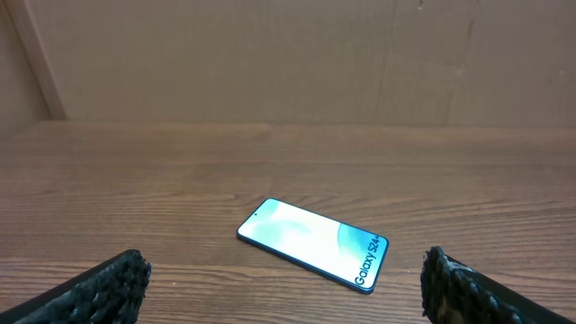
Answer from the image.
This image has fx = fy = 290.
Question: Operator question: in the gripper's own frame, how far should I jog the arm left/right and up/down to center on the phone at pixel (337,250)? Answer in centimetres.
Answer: 5.1 centimeters to the right / 14.7 centimeters down

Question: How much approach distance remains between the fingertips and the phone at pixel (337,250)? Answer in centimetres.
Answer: 16.5 centimeters

